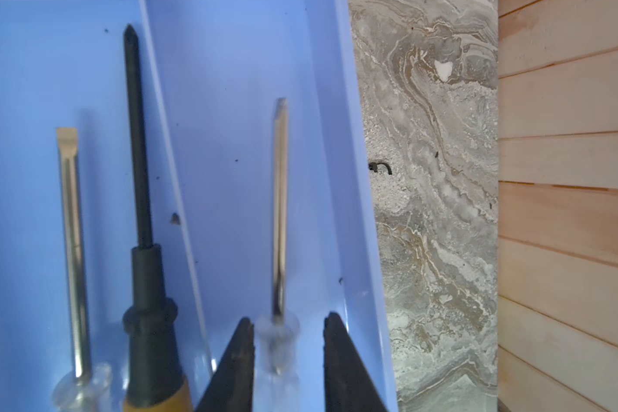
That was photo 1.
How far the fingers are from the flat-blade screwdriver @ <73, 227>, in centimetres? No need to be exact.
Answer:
Approximately 7cm.
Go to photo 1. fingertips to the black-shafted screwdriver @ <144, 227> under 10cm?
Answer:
Yes.
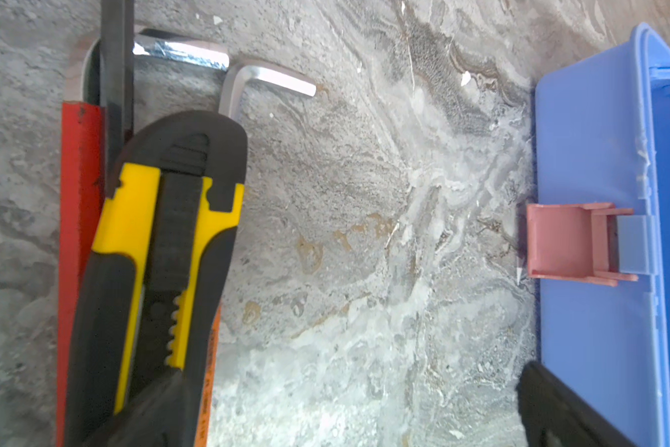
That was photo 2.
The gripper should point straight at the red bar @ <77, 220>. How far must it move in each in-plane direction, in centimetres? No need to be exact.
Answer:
Left: 8cm; up: 3cm.
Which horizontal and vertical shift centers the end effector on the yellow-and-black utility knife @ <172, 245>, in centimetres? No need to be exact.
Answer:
Left: 5cm; up: 3cm.
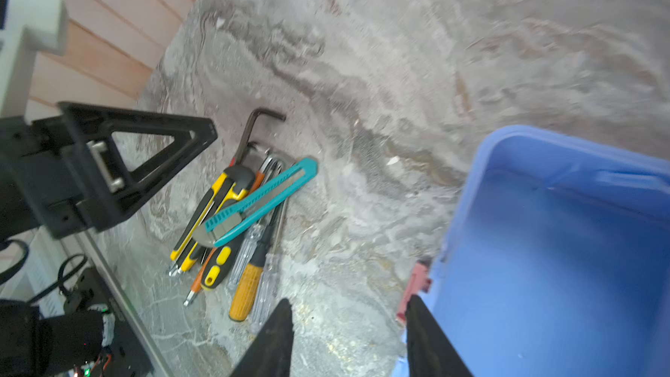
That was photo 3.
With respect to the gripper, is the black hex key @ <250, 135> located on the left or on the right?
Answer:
Left.
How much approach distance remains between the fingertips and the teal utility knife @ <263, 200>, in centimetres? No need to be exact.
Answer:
Approximately 19cm.
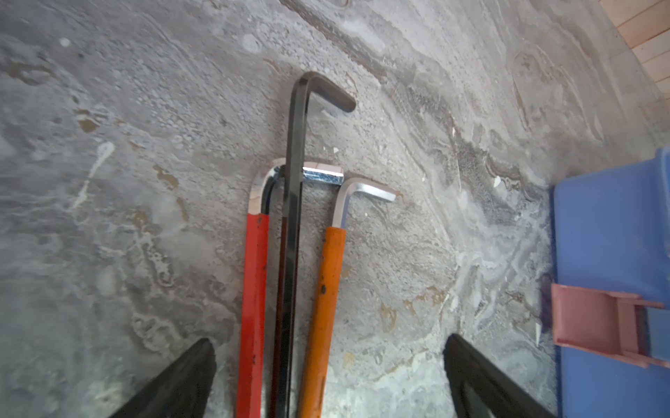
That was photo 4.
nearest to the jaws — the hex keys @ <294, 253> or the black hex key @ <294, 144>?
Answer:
The hex keys.
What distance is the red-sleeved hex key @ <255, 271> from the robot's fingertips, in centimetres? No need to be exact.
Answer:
Approximately 4cm.
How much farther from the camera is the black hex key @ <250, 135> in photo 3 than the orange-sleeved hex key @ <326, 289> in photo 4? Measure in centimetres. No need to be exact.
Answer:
21cm.
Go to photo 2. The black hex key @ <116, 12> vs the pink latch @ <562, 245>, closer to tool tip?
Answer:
The black hex key.
